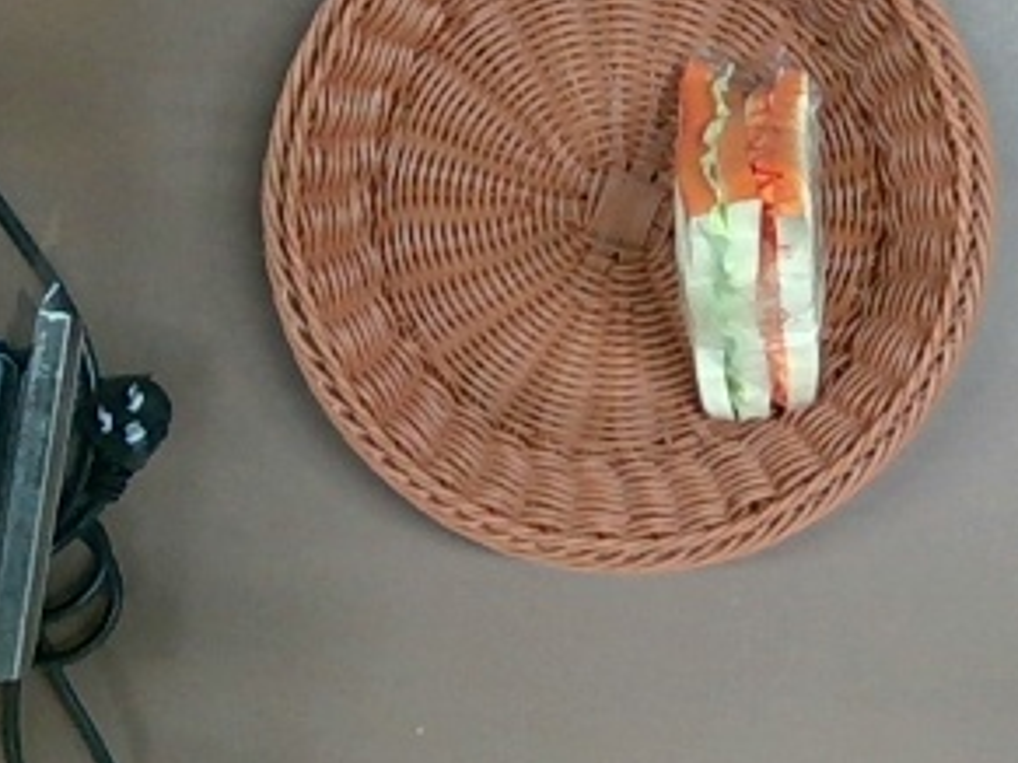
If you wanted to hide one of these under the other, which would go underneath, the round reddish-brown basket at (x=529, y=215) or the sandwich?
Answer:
The sandwich.
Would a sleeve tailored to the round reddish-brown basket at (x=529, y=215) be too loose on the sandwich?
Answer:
Yes.
